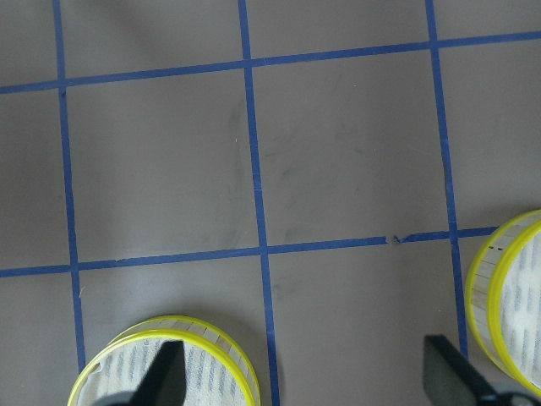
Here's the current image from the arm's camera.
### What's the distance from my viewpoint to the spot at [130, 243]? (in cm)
50.2 cm

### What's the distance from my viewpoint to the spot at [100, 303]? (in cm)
50.2 cm

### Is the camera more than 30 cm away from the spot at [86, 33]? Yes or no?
yes

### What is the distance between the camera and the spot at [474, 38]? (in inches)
19.4 in

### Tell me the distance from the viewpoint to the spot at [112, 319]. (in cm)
50.1 cm

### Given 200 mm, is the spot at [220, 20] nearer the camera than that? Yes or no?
no

